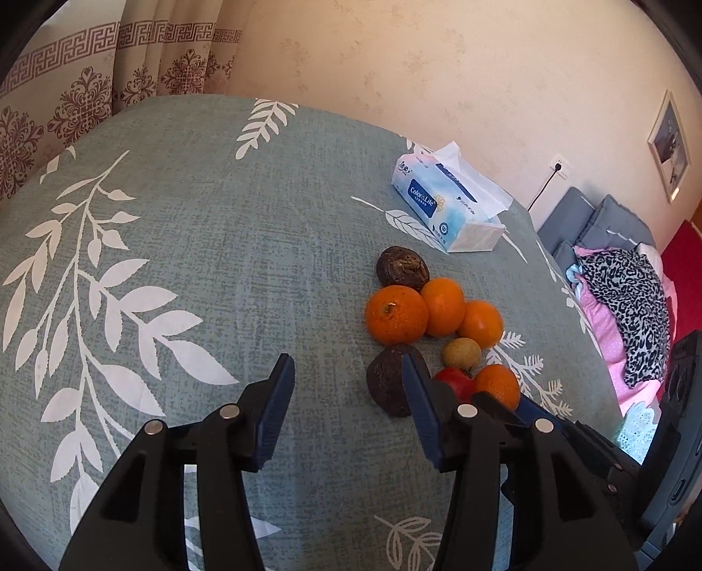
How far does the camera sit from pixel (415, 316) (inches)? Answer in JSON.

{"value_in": 6.2}

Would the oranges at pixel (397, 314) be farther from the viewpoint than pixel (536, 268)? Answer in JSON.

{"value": false}

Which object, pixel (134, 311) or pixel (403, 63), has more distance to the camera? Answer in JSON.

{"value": "pixel (403, 63)"}

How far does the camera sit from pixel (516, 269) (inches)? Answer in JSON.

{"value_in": 11.9}

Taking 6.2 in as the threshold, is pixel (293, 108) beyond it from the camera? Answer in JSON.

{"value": true}

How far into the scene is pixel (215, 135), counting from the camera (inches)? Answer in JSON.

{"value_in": 10.1}

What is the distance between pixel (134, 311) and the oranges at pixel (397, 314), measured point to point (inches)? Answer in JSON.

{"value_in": 6.2}

